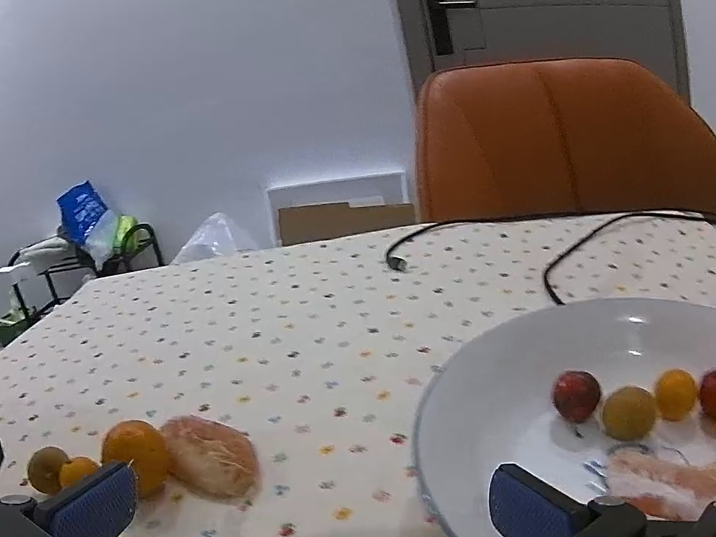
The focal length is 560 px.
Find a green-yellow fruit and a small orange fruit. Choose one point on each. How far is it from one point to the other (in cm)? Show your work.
Green-yellow fruit: at (629, 412), depth ~ 22.0 cm
Small orange fruit: at (131, 441), depth ~ 26.3 cm
Gap in the image plane ~ 23.4 cm
Depth gap = 26.3 - 22.0 = 4.3 cm
Total distance = sqrt(gap in the image plane**2 + depth gap**2) = sqrt(23.4**2 + 4.3**2) = 23.8 cm
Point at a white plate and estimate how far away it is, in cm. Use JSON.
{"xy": [485, 412], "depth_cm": 24.9}
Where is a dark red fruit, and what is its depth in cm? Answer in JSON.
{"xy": [576, 391], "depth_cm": 23.7}
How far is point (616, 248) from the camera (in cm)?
41.9
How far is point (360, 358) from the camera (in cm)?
35.7
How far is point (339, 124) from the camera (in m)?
1.67
